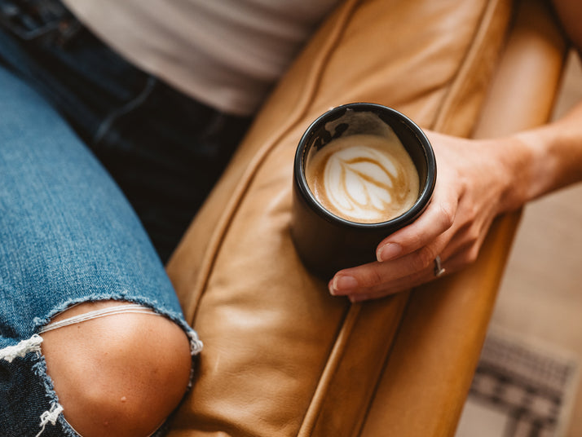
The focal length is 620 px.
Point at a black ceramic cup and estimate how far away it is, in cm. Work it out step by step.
Pixel: (331, 228)
Edges: (315, 273), (391, 108)
Apparent size = √((391 − 315)² + (273 − 108)²) = 182 px
Actual size ≈ 11.0 cm
Depth = focal length × actual size ÷ apparent size = 620 × 11.0 ÷ 182 = 37.5 cm
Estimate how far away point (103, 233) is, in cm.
45.9
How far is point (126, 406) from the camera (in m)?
0.392
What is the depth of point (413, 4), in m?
0.487
